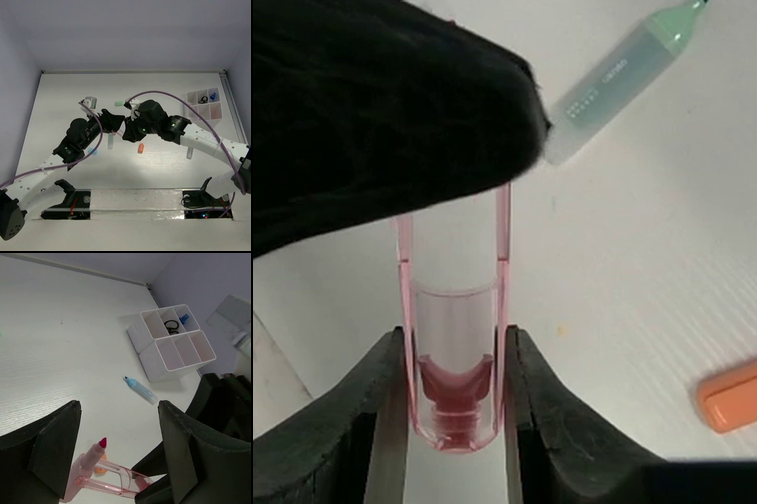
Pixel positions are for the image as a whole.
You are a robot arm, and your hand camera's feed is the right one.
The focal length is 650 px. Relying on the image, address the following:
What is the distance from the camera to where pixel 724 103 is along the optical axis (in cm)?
29.7

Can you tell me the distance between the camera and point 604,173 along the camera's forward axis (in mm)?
316

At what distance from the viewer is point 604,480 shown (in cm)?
6.7

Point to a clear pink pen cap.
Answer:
(455, 302)

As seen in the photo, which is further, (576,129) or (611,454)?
(576,129)

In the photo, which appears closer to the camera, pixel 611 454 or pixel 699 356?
pixel 611 454

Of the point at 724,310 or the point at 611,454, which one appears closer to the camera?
the point at 611,454

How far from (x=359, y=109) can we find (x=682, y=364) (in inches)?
10.71

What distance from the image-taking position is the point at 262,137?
6.2 centimetres

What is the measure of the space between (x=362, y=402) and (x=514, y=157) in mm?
51

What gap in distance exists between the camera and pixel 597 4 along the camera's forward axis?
31.5 centimetres

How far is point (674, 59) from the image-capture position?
301mm

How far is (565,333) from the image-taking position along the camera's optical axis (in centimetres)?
32.4

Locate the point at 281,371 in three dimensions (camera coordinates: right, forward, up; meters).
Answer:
(-0.133, 0.379, -0.071)

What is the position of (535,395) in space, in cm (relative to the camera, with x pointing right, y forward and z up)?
(0.5, 10.2, -2.3)

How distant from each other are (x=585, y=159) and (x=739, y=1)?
98 millimetres

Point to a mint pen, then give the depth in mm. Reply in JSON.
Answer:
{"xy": [625, 66], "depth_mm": 305}

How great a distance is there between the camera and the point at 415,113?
61 millimetres

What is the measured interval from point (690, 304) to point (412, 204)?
0.837 ft
